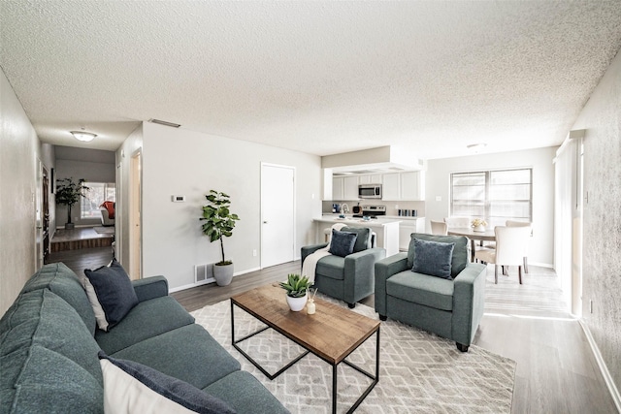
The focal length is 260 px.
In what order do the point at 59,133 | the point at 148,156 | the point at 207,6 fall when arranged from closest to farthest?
the point at 207,6, the point at 148,156, the point at 59,133

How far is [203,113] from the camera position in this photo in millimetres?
3199

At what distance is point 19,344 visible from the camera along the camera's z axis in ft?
2.47

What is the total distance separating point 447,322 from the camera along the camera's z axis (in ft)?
7.88

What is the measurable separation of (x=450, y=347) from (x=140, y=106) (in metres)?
4.09

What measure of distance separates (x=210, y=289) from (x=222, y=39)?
3334 millimetres

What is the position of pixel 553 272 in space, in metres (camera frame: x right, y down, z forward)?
(4.48, 1.21, 4.78)

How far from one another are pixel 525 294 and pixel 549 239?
2.24 metres

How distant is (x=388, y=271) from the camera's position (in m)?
2.87

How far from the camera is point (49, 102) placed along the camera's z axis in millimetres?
2861

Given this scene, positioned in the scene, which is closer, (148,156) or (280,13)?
(280,13)

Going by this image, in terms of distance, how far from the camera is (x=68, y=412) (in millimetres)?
606

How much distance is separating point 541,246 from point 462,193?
1.83 m

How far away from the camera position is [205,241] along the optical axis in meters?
4.18

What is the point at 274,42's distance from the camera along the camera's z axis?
1.76m

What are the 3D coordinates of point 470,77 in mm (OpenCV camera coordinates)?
(1377, -1122, 2238)

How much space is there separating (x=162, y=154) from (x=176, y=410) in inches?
147

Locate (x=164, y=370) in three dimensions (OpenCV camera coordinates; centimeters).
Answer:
(-75, 85, 134)

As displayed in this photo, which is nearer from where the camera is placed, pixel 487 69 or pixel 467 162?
pixel 487 69

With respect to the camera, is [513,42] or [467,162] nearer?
[513,42]

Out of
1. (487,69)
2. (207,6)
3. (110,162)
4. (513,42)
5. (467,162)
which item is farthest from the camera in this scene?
(110,162)

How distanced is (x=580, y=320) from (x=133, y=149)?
20.6 feet

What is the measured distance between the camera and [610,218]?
78.2 inches
